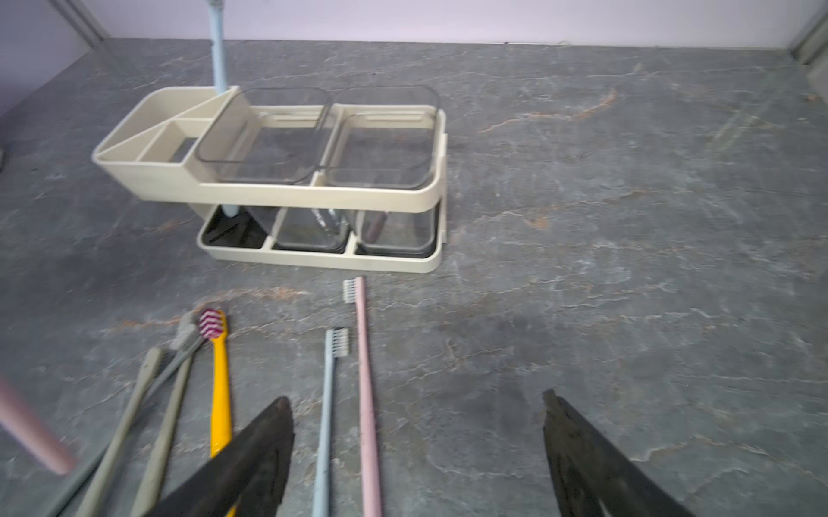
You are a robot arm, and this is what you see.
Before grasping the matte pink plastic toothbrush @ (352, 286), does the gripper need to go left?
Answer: yes
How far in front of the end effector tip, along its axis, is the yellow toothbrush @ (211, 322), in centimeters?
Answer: 12 cm
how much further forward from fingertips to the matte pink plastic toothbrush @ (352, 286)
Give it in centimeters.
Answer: 15 cm
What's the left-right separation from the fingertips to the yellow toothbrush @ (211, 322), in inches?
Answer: 7 in to the left
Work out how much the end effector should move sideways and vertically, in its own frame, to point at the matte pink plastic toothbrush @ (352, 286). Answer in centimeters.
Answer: 6 cm to the left, then 5 cm down
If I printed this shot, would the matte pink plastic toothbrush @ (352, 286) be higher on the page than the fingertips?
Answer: yes
